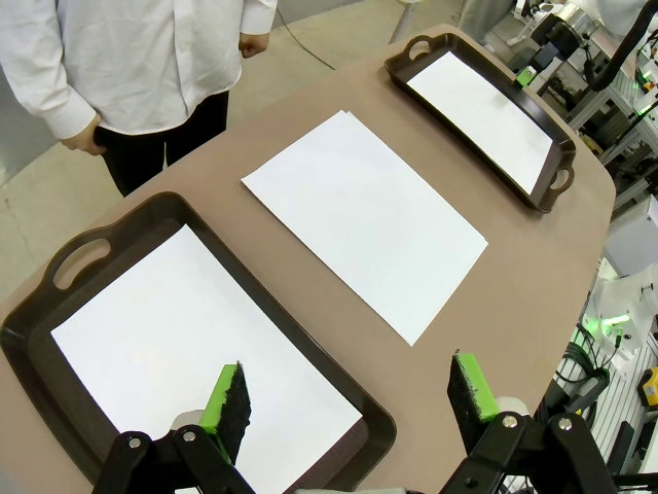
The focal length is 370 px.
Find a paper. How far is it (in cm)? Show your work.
Location: (345, 195)
Endpoints: (293, 144), (451, 295)
Size in the image = √((451 - 293)² + (295 - 144)²) = 219 px
Actual size ≈ 30.0 cm
Distance = focal length × actual size / size in the image = 370 × 30.0 / 219 = 50.7 cm
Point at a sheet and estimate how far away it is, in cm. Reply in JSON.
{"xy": [508, 136], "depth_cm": 63.9}
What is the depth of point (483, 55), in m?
0.721
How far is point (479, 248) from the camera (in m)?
0.523
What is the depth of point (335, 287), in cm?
44.3
